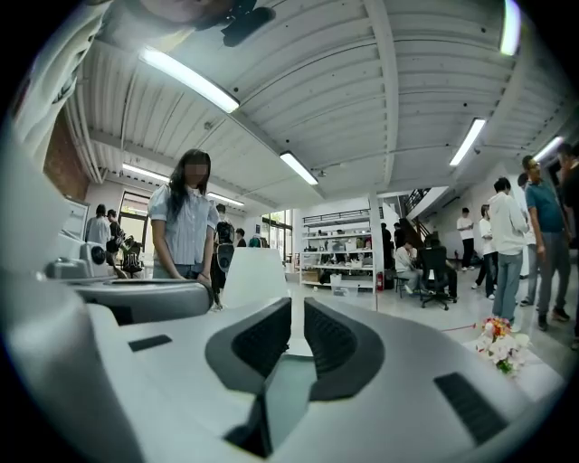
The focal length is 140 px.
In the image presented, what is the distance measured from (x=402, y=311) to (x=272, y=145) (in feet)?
11.538

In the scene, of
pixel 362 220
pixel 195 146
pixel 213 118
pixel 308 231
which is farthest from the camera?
pixel 308 231

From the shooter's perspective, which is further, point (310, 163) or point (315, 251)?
point (315, 251)

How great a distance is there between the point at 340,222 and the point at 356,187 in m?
1.191

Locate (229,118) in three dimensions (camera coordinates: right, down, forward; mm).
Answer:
(-805, -1468, 1401)

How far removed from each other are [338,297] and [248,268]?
3.209 m

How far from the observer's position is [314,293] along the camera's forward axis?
10.795 feet

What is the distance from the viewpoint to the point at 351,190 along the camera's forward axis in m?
3.821

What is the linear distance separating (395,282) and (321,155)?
11.665 ft

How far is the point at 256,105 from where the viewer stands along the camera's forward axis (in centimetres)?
143.4

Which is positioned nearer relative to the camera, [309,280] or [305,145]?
[305,145]

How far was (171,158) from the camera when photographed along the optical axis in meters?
2.242

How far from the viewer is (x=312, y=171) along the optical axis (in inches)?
118.90

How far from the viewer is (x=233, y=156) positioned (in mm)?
2504

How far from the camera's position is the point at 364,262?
3.170 meters

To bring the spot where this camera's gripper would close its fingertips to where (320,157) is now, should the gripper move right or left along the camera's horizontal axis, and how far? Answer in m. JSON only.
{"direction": "right", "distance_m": 0.613}

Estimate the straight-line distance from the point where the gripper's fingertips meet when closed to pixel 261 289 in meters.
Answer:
0.245

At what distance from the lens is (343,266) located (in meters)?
3.357

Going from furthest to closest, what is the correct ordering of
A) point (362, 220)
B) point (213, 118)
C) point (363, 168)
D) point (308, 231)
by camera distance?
point (308, 231), point (362, 220), point (363, 168), point (213, 118)

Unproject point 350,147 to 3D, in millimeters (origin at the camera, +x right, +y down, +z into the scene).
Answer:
(1117, -1546, 2221)

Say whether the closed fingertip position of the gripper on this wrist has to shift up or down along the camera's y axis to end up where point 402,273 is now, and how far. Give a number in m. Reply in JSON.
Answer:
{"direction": "down", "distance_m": 0.852}

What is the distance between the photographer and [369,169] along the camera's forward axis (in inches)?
111.81

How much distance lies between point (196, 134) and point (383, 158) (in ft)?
11.914

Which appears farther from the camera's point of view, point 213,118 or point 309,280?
point 309,280

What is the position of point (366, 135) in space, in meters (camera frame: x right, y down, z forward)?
(1.284, -1.611, 1.867)

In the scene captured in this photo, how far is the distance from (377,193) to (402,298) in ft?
9.059

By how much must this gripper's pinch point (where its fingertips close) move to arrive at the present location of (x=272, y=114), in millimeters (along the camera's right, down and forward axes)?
(-253, -1711, 1496)
